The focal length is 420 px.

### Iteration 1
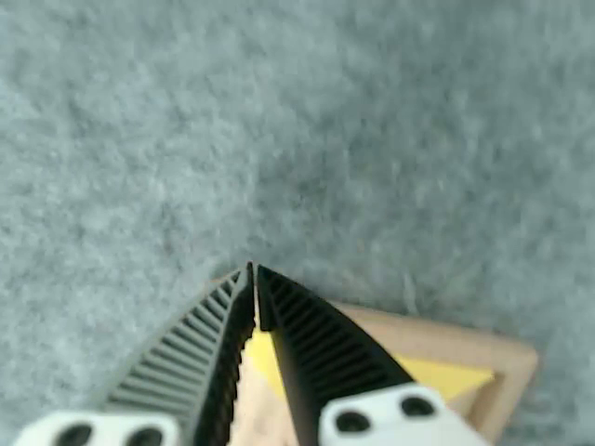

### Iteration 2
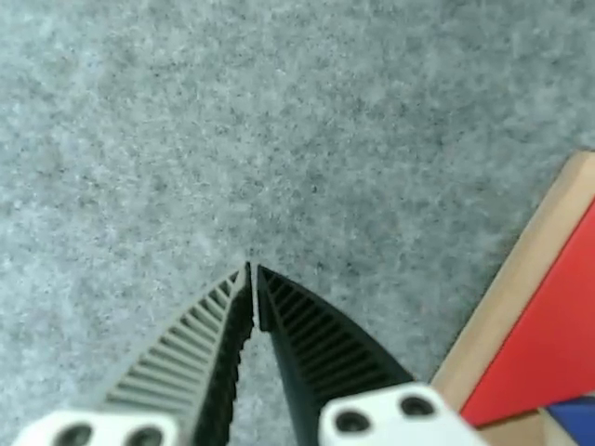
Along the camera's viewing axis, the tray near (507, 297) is 146 mm out.
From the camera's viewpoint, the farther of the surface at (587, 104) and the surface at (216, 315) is the surface at (587, 104).
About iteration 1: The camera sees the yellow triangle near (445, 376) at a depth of 148 mm.
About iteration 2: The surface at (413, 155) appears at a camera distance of 147 mm.
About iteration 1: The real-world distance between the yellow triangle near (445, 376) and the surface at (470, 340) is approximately 16 mm.
